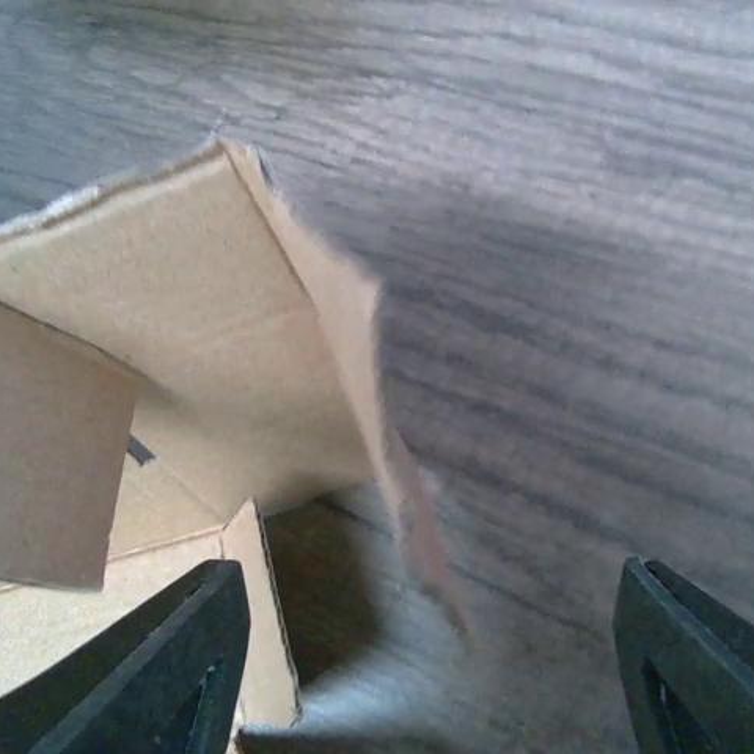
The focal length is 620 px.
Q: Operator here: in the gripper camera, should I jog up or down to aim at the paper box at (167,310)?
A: up
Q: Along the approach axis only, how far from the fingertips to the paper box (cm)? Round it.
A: 3
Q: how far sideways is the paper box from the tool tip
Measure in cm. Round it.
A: 5 to the left
